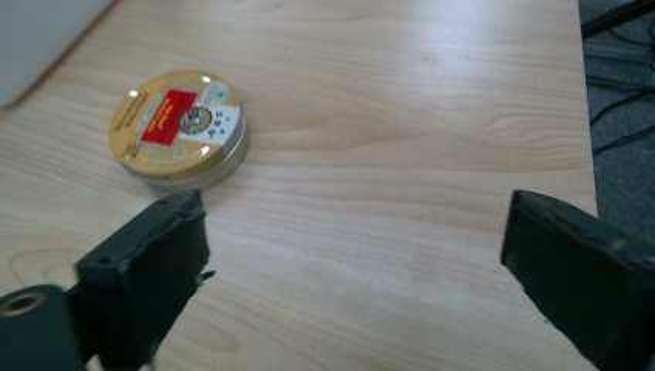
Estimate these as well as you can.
The distance from the camera to the round tin at x=179, y=127 comes out to 17.1cm.
The table at x=402, y=93 lies at roughly 20.6cm from the camera.
The front-to-back separation from pixel x=527, y=217 back to pixel x=349, y=50 is 14.7cm.
Of pixel x=570, y=36 and pixel x=195, y=240, the one farther from the camera is pixel x=570, y=36.
In camera coordinates, pixel x=167, y=61 has a depth of 23.1cm.
Relative to the camera, pixel x=319, y=220 sits at a depth of 16.8cm.
From pixel x=349, y=50 to the table at x=402, y=93 it is 5.1cm.
